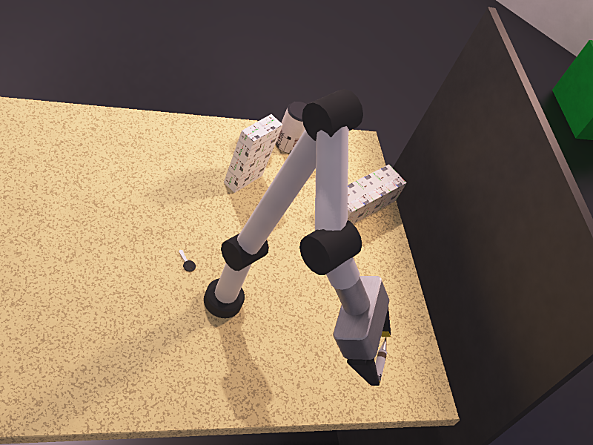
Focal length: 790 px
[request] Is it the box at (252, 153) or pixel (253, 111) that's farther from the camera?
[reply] Pixel (253, 111).
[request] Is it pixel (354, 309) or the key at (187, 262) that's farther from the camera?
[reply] The key at (187, 262).
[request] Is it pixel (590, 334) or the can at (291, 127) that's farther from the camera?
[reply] The can at (291, 127).
